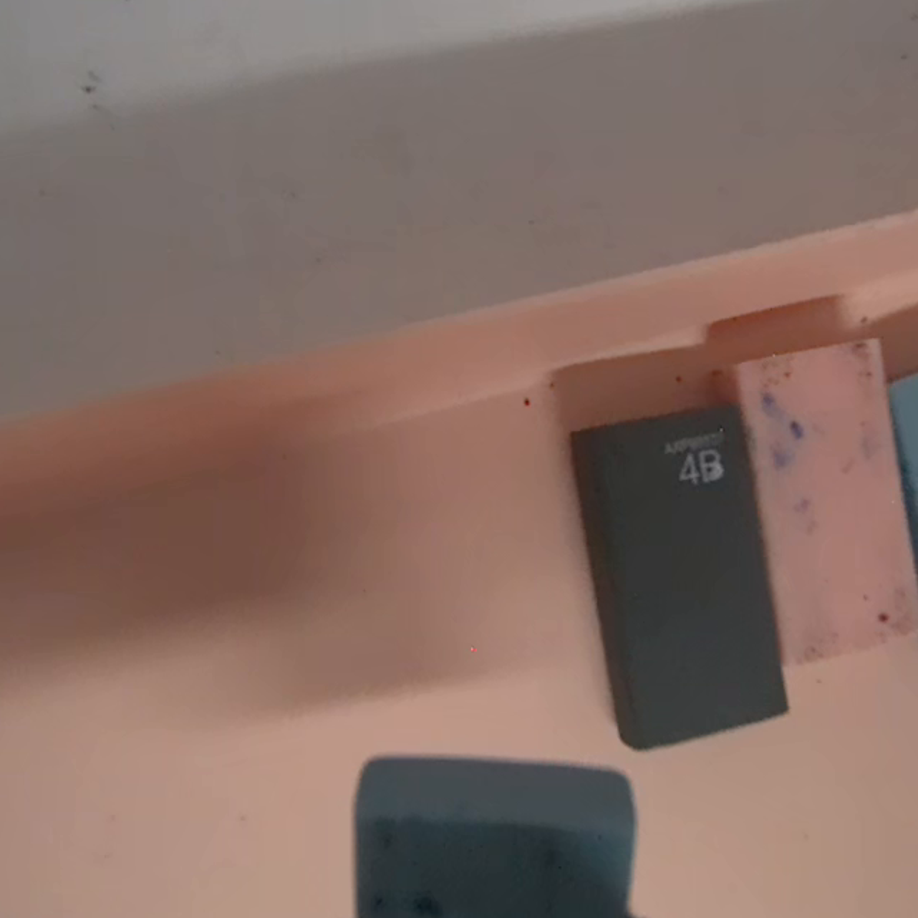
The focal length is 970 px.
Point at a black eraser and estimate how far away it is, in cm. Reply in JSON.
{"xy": [665, 487], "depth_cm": 14.1}
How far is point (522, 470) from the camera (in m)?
0.15
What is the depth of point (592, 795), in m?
0.09
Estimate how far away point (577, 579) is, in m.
0.15
